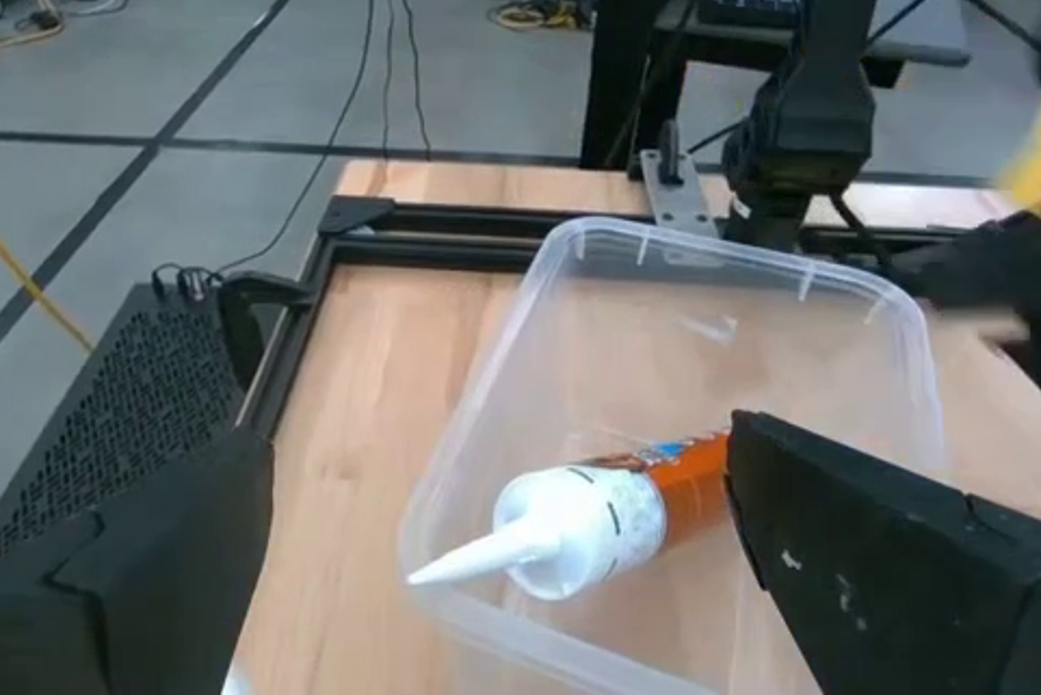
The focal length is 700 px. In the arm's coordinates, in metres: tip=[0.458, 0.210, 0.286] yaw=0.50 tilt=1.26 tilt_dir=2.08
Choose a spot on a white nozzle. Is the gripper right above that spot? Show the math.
White nozzle: at (494, 551)
Going straight down, the gripper lands: below the image
Offset right in the image ≈ 0.007 m
Offset up in the image ≈ 0.071 m
Image right, in the arm's axes = (cos(yaw), sin(yaw)) = (cos(0.50), sin(0.50)) = (0.878, 0.479)
Image up, in the arm's axes = (-sin(yaw), cos(yaw)) = (-0.479, 0.878)
Move = offset right × image right + offset up × image up = 0.007 × (0.878, 0.479) + 0.071 × (-0.479, 0.878) = (-0.028, 0.066) m
New position = tip + move = (0.458, 0.210) + (-0.028, 0.066) = (0.430, 0.276) m
Length of the move = √((-0.028)² + 0.066²) = 0.072 m
Lined up (within 0.02 m)? 0.072 ≥ 0.02, so no
